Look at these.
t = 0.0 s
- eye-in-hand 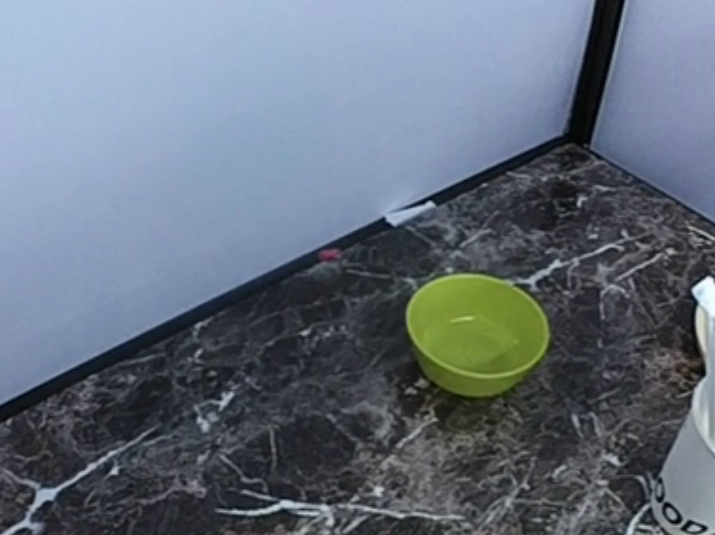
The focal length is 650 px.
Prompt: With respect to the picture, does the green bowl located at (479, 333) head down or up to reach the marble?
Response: Down.

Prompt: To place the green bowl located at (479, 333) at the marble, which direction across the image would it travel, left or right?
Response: Left.

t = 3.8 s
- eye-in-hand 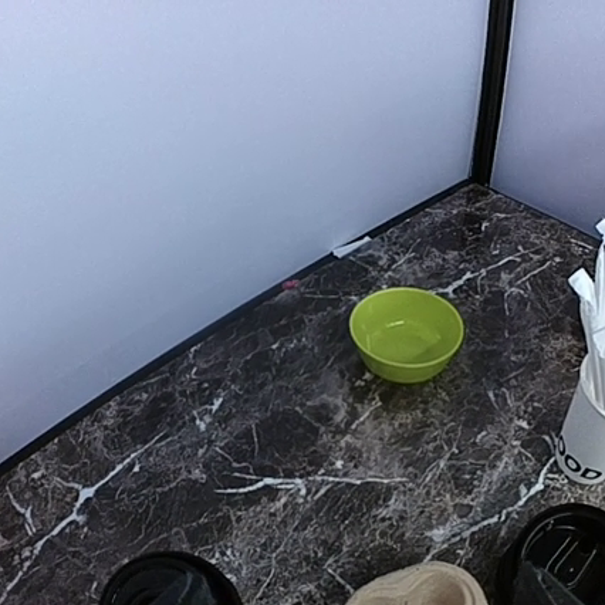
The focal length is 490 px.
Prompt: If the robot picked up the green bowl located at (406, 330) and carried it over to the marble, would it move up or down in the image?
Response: Down.

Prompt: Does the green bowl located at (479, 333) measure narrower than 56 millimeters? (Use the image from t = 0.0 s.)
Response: No.

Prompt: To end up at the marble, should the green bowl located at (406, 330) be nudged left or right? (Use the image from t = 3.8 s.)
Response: Left.

